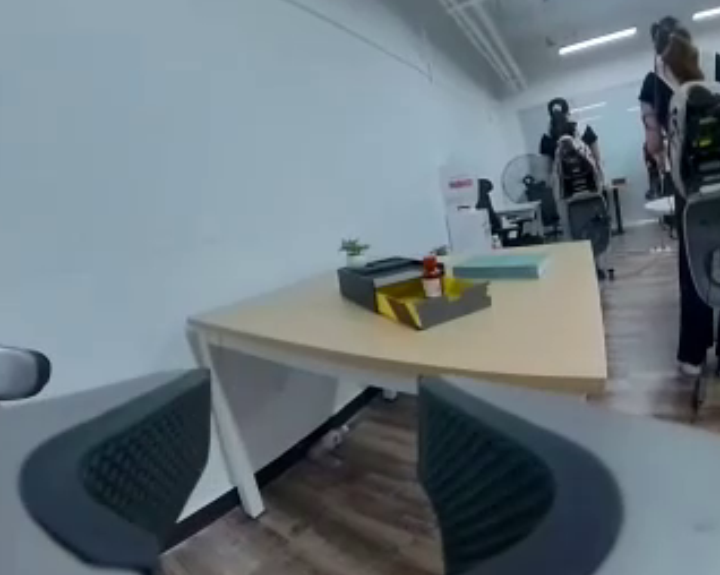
measured depth of the point at x=564, y=114: 2.29 meters
depth at the point at x=521, y=139: 5.28 meters
the bottle at x=431, y=279 depth (from camera): 0.81 meters
the point at x=243, y=114 camera distance: 1.18 meters
depth at the point at x=390, y=32: 2.30 meters
the point at x=592, y=166 z-depth: 2.22 meters
distance the bottle at x=431, y=279 to the point at x=592, y=166: 2.26 meters
the point at x=272, y=501 distance from viewpoint: 1.22 meters
